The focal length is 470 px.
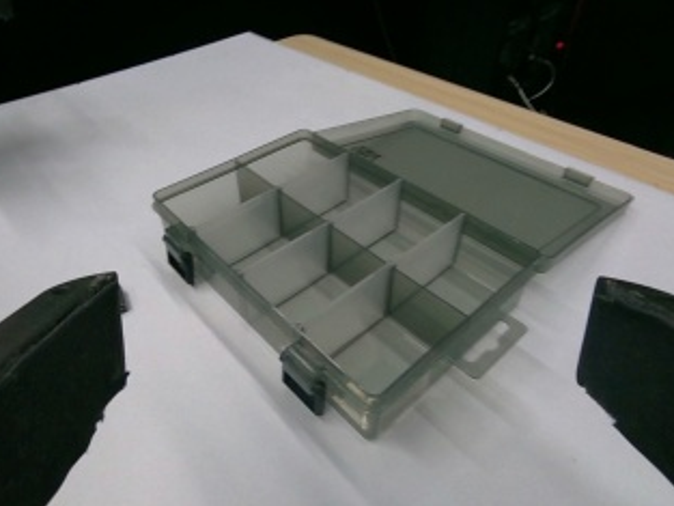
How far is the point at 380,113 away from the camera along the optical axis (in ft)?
1.525

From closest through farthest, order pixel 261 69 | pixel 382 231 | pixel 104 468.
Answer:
pixel 104 468
pixel 382 231
pixel 261 69

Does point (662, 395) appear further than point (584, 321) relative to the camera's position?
No

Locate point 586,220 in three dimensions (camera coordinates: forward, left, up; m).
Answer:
(0.334, -0.171, 0.022)

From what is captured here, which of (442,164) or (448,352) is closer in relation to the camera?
(448,352)

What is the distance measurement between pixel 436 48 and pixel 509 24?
20.8 centimetres

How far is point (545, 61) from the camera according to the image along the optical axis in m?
1.525

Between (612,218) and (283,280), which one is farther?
(612,218)

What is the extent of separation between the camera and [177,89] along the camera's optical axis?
1.703 ft

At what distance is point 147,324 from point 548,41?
1628 mm

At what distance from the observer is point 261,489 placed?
0.660 ft

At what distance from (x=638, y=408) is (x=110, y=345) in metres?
0.087

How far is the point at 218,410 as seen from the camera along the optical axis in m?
0.229

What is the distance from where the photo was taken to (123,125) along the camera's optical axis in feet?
1.493

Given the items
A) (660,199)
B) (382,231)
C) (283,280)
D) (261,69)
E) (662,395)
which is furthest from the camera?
(261,69)

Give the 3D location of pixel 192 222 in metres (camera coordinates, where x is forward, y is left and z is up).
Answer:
(0.319, 0.101, 0.021)

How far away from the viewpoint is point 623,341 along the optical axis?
75 mm

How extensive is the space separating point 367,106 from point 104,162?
25.8cm

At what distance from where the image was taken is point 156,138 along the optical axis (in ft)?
1.419

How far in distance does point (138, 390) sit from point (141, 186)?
198 mm

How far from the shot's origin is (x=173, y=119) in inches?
18.20

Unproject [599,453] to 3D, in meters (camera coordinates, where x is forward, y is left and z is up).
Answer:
(0.218, -0.117, -0.090)

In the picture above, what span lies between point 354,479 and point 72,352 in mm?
167
